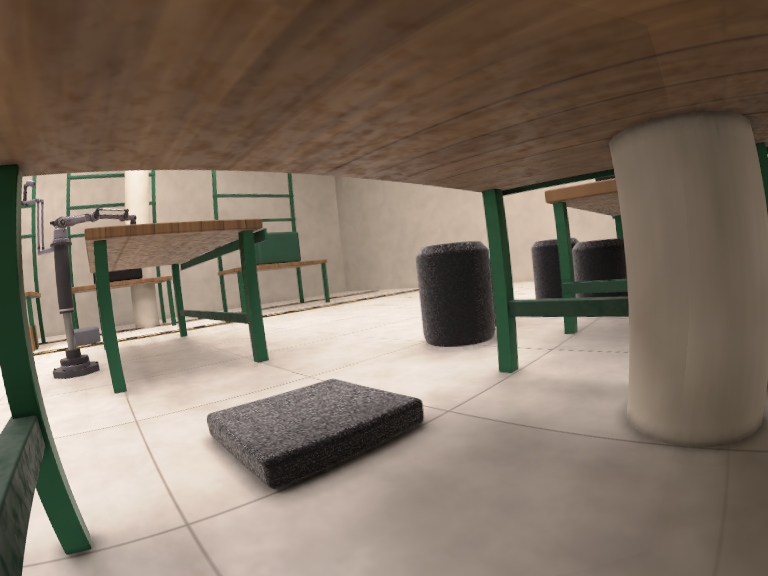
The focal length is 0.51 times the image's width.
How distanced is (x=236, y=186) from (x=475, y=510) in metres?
8.23

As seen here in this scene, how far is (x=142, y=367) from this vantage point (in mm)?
2183

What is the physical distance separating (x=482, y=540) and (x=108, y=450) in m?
1.09

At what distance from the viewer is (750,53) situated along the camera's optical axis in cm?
30.1

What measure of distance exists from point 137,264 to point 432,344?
106.96 inches

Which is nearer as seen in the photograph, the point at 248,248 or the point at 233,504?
the point at 233,504

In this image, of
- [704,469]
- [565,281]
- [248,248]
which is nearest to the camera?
[704,469]

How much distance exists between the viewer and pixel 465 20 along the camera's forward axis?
344 millimetres

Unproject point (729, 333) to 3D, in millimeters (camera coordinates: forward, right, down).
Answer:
(564, 699, 92)

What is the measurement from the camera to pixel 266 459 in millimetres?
751

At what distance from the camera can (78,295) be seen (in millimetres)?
5465

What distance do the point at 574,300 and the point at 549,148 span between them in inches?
22.51

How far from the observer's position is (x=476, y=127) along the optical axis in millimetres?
708

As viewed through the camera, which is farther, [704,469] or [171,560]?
[704,469]

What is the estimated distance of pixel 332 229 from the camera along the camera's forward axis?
9.38 meters

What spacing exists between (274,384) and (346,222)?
8009 millimetres

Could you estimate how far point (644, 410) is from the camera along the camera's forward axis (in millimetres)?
741

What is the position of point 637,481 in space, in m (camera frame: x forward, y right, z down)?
(0.572, 0.487, 0.372)

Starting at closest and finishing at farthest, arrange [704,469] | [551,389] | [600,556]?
1. [600,556]
2. [704,469]
3. [551,389]

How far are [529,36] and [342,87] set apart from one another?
0.26 meters

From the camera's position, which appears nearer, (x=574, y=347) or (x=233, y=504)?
(x=233, y=504)

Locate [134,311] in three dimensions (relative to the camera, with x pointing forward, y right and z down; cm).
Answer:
(494.2, -369.6, 34.8)

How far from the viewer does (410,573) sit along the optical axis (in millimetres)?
472
